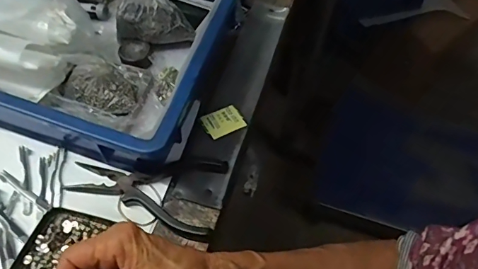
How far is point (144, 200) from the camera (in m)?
0.41
